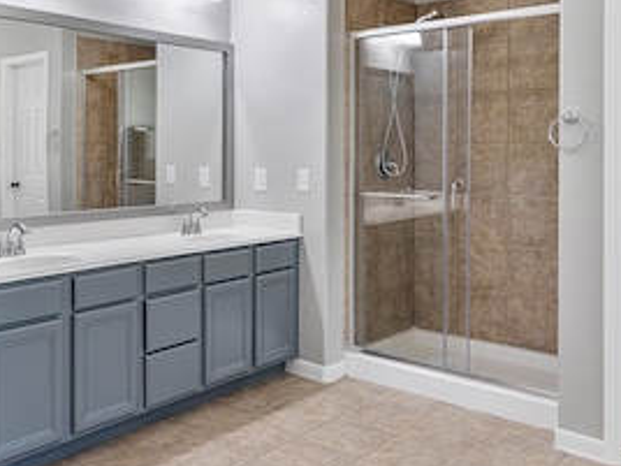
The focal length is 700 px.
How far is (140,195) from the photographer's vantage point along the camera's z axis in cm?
367

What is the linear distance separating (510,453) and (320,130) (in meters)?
1.77

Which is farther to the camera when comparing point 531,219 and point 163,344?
point 531,219

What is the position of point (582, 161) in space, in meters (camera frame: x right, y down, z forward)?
(1.11, -0.31, 3.08)

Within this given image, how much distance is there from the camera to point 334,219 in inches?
156

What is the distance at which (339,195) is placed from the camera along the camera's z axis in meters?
3.97

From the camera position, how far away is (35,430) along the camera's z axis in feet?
8.65

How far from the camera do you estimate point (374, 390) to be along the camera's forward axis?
12.9 ft

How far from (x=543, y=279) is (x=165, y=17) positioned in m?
2.60

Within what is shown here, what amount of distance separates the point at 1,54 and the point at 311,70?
1664 millimetres

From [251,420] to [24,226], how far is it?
4.58 feet

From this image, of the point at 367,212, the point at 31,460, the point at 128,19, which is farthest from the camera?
the point at 367,212

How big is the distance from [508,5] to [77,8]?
101 inches

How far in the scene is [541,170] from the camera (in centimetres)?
417

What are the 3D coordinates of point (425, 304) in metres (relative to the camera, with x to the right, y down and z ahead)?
(0.62, 0.39, 4.18)

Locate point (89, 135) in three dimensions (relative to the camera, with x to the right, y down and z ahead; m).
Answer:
(-1.11, -0.49, 3.36)

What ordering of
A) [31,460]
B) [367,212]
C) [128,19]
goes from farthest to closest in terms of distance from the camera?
[367,212] > [128,19] > [31,460]

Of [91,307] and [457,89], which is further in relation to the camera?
[457,89]

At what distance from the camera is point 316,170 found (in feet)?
12.7

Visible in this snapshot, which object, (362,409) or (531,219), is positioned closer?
(362,409)

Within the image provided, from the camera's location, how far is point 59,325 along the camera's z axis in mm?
2687

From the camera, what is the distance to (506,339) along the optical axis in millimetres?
4310

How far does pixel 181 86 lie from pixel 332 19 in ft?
2.99
